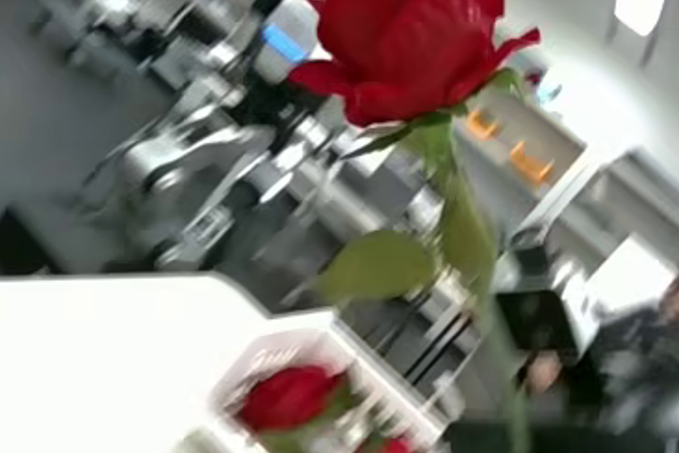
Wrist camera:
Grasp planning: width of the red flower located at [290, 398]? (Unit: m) 0.062 m.
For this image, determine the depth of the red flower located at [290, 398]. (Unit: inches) 29.5 in.
